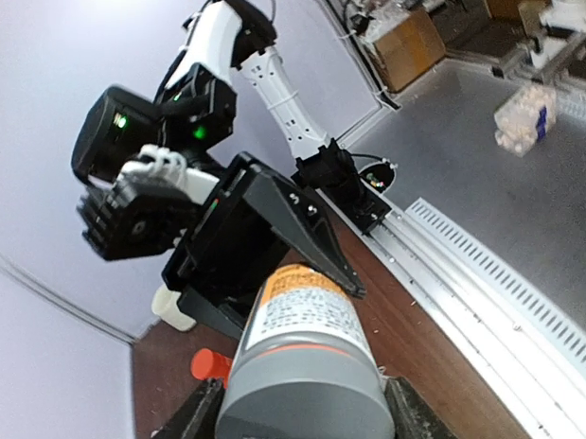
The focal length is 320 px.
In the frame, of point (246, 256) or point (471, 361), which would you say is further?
point (471, 361)

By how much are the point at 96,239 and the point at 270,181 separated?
0.298 ft

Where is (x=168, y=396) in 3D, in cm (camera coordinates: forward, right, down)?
(60.0, -28.2, 39.3)

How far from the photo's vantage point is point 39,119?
1.727ft

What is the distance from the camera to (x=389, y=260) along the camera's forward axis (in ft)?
1.64

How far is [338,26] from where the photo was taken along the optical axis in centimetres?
62.7

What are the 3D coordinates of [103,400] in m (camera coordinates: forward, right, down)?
(0.626, -0.489, 0.456)

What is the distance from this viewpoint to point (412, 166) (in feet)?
1.93

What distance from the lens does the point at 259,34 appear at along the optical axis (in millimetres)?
426

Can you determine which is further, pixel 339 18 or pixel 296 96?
pixel 339 18

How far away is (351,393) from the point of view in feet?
0.23

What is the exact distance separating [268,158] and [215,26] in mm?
435

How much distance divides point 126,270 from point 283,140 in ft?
1.77

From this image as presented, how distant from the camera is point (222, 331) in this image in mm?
168

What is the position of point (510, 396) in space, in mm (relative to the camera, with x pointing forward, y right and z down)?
(268, 251, 203)

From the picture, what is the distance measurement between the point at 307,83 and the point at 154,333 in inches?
29.56

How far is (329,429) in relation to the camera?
2.74 inches

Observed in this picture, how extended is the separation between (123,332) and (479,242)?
38.24 inches

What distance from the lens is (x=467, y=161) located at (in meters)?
0.51

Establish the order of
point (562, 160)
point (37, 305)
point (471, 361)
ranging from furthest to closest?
point (37, 305) > point (562, 160) > point (471, 361)

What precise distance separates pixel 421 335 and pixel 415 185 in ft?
0.92

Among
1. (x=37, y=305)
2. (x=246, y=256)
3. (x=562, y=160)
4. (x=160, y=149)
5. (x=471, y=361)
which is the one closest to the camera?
(x=160, y=149)

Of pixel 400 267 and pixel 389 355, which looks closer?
pixel 389 355
